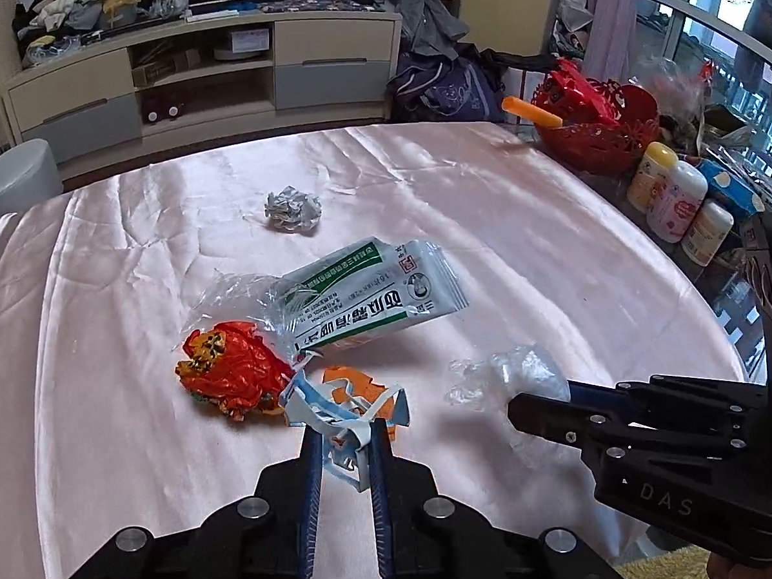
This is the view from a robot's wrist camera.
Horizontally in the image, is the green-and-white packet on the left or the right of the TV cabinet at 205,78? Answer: Right.
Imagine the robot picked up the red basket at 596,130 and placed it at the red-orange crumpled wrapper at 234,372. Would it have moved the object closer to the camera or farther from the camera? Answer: Closer.
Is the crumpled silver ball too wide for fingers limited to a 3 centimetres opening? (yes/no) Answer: Yes.
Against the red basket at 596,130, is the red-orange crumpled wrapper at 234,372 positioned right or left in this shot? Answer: Left.
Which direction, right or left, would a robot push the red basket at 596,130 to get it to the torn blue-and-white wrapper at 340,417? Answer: Left.
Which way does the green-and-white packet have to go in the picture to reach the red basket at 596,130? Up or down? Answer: Up.
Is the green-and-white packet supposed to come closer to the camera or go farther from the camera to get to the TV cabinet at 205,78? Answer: Farther.
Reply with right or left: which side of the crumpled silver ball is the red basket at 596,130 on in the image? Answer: Right.
